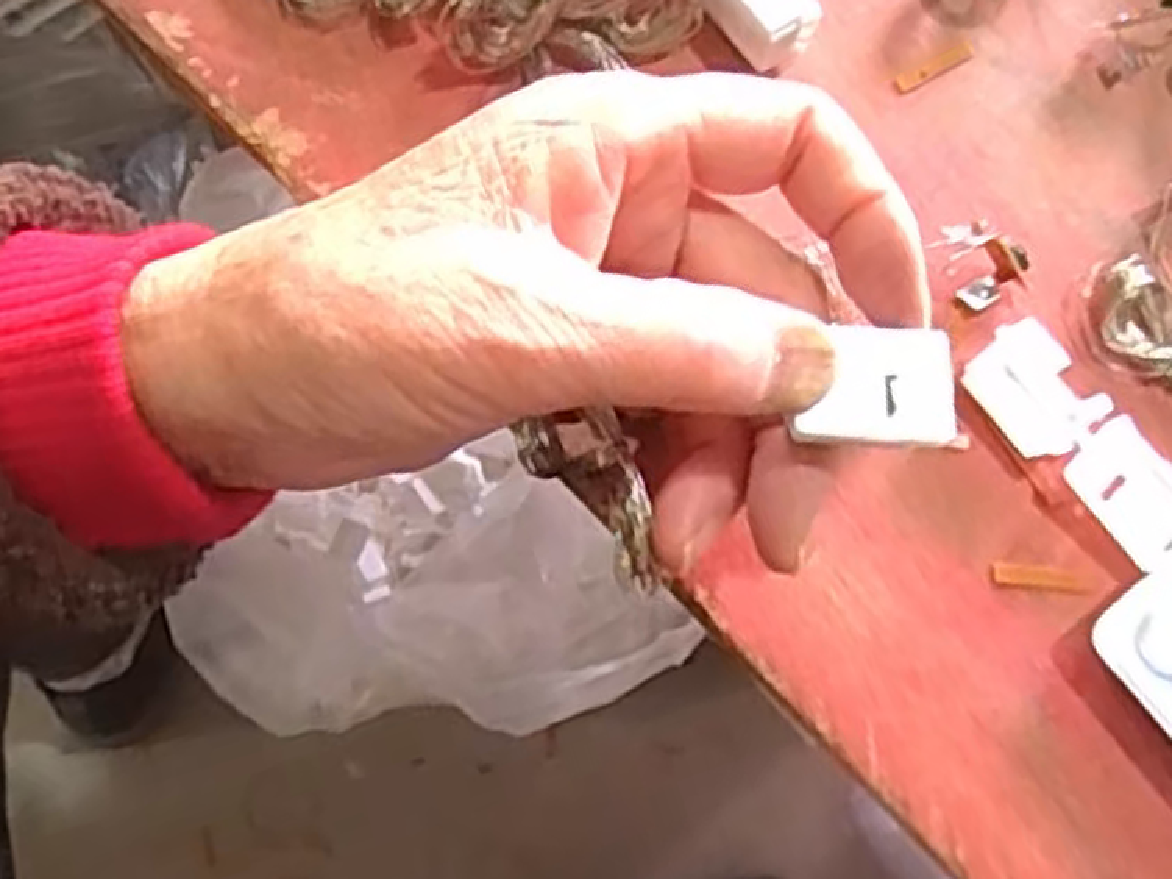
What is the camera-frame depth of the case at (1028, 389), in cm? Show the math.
Edges: (985, 344), (1080, 448)
Physical size parallel to the image plane ≈ 3.0 cm
Size in pixels = √((1080 - 985)² + (448 - 344)²) = 141 px
Focal length ≈ 1190 px
Distance from the camera = focal length · physical size / size in pixels = 1190 · 3.0 / 141 = 25.3 cm
